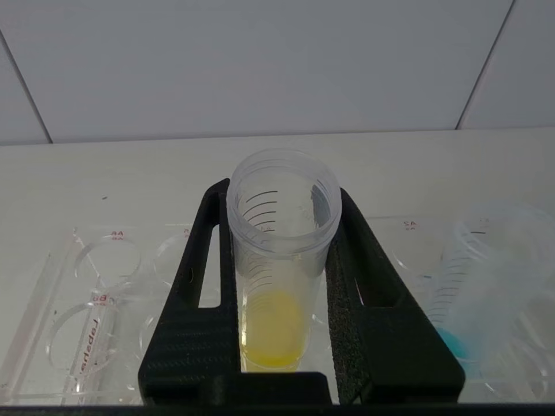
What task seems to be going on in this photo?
A gripper is handling a clear tube with yellow contents.
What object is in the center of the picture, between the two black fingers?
A clear plastic tube
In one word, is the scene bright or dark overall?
Bright
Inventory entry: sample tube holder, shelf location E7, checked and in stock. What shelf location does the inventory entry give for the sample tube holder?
The entry gives shelf location E7.
Of the rack at (69, 323) and the surface at (145, 102), which one is farther from the camera? Return JSON.
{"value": "surface at (145, 102)"}
Does the camera see the surface at (499, 142) from a shorter distance than the surface at (198, 54)? Return JSON.
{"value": false}
